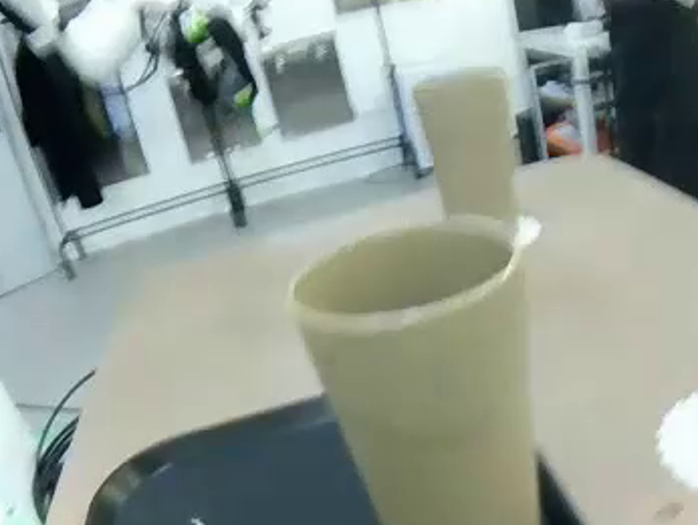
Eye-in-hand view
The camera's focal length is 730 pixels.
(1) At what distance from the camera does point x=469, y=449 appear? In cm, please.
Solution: 24.5 cm
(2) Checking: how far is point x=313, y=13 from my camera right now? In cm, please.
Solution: 383.1 cm
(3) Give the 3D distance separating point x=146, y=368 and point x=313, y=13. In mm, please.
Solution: 3529 mm
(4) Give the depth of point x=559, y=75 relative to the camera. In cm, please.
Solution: 324.9 cm
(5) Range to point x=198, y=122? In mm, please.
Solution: 3861 mm
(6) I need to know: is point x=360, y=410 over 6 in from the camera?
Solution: yep
